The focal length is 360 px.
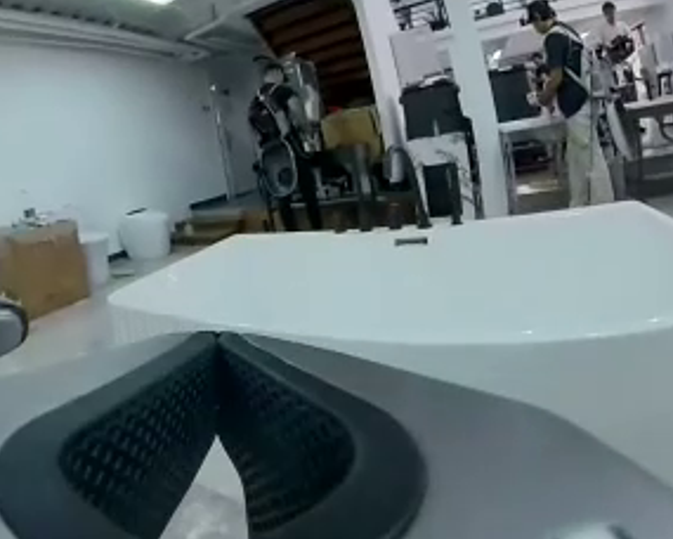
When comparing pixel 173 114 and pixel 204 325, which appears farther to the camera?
pixel 173 114

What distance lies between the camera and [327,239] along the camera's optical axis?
1.283m

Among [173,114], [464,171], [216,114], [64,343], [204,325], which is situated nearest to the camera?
[204,325]

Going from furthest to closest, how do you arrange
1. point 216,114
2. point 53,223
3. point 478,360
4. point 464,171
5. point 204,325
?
point 216,114 > point 464,171 > point 53,223 > point 204,325 > point 478,360

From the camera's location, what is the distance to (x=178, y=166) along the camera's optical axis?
4150 millimetres

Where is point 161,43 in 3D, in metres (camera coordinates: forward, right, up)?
(3.191, -1.916, 2.542)

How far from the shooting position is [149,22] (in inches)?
119.55

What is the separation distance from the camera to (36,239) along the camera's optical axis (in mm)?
1944

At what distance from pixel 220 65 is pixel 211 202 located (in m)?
2.147

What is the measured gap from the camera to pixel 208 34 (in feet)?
11.958

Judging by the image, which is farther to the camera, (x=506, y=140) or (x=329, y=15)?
(x=329, y=15)

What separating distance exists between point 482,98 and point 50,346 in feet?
11.691

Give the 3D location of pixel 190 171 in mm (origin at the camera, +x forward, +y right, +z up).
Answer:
(4363, -1913, 1248)

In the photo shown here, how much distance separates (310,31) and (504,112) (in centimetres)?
244.9

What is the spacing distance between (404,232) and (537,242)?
0.411 meters

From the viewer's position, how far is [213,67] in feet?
14.809

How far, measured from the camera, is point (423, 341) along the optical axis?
60.7 cm

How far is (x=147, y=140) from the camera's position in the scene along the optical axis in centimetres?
364.0

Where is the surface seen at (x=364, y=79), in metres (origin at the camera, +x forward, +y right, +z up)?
(4.420, 0.493, 2.453)

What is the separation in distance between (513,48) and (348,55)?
496.8 cm

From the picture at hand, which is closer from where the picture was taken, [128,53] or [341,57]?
[128,53]

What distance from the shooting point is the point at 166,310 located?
817mm

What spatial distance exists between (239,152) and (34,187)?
10.778 feet
